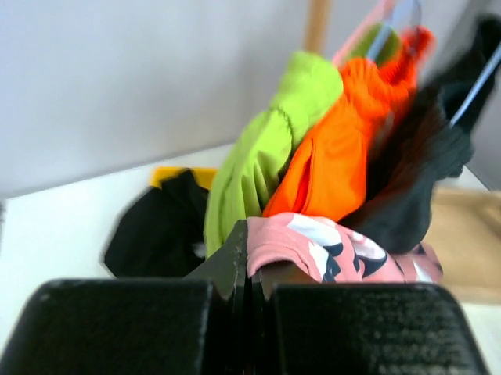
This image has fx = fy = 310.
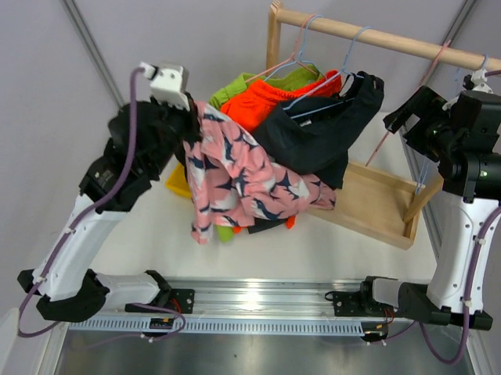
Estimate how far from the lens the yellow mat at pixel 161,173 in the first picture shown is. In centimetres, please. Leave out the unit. 70.2
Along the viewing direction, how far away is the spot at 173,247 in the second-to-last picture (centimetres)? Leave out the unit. 56.9
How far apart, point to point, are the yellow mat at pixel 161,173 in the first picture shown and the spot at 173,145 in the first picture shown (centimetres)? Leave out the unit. 8.5
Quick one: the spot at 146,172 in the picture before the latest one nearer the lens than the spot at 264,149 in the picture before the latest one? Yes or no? no
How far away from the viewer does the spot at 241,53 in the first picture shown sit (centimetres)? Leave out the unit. 60.7
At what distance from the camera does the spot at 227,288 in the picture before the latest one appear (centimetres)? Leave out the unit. 6.8
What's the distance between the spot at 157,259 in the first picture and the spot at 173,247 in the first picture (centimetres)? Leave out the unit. 3.7
